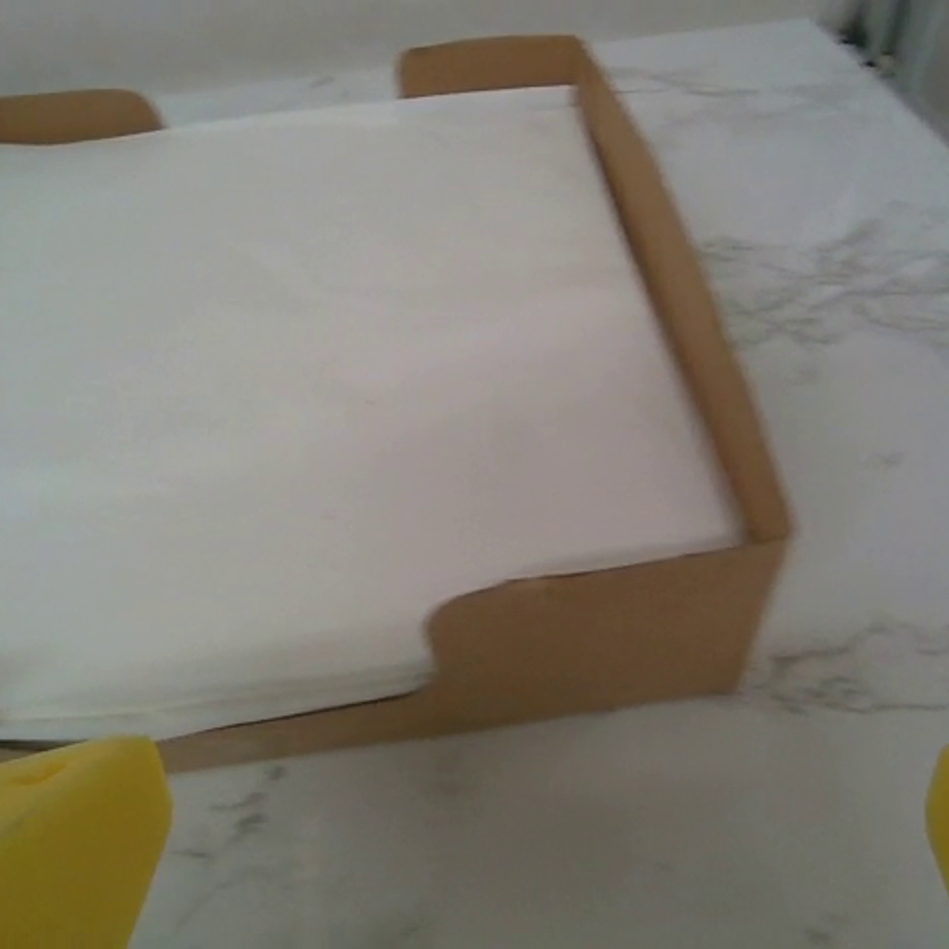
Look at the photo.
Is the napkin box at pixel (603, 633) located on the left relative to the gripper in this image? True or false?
False.

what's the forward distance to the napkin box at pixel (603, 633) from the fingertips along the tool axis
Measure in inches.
1.8 in.

